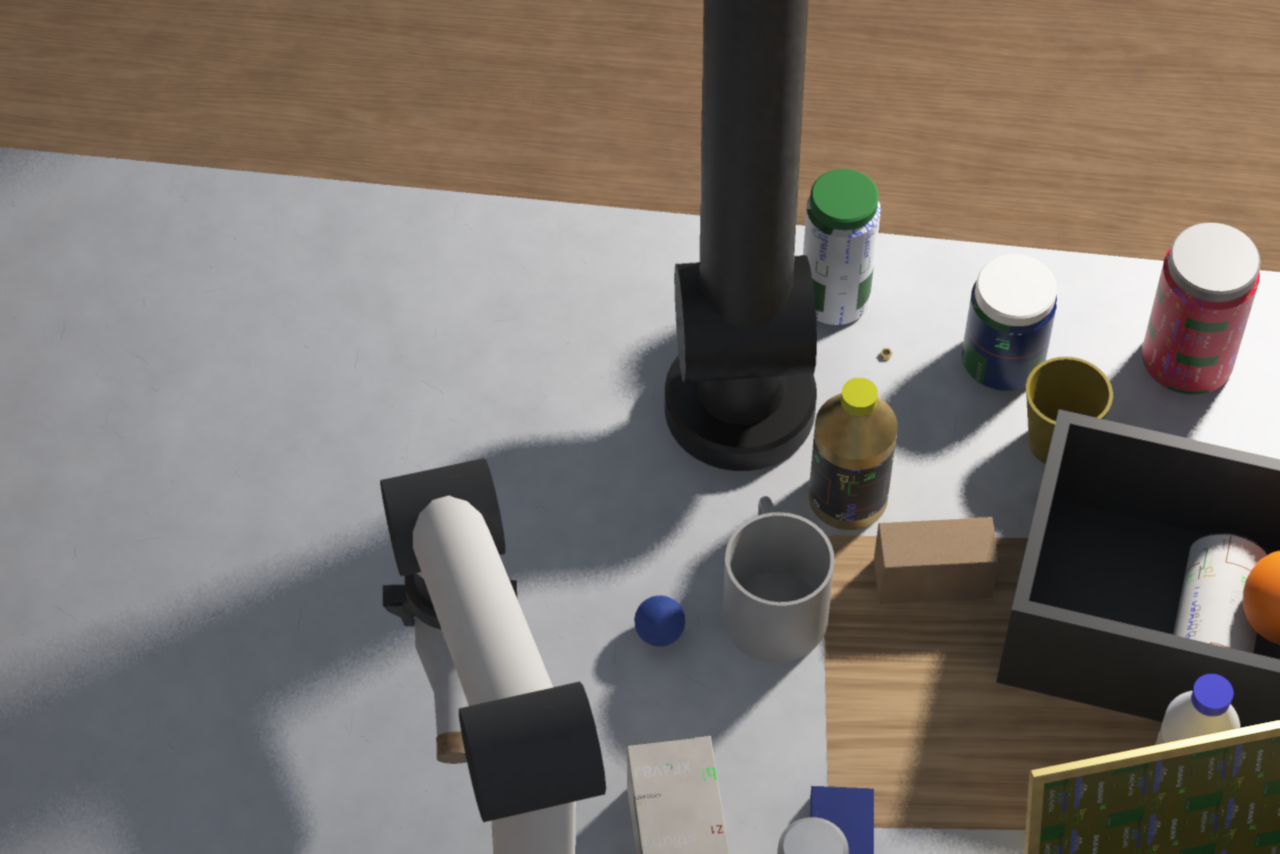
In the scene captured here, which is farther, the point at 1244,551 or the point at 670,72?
the point at 670,72

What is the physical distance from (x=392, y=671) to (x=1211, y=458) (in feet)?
2.300

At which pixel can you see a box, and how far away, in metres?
[935, 560], 2.369 metres

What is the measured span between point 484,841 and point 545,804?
1.825ft

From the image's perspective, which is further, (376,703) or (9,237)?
(9,237)

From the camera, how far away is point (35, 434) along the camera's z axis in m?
2.511

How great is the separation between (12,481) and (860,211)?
30.38 inches

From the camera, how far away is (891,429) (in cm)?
237.3

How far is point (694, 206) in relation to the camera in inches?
143.46

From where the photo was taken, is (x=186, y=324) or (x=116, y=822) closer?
(x=116, y=822)

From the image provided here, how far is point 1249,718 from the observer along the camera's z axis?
2309 millimetres

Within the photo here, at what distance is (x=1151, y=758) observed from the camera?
2.119 meters

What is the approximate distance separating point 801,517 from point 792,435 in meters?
0.138

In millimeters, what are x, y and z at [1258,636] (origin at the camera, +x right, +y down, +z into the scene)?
(518, 176, 2394)

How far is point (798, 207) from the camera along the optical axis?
3643 millimetres

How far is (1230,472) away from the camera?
7.768 feet

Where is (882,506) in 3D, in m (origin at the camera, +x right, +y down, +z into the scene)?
(0.208, 0.068, 2.449)

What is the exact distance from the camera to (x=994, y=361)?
2498 millimetres

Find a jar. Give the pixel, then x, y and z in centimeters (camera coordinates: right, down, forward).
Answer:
(842, 243), at (17.5, -15.9, 247.1)
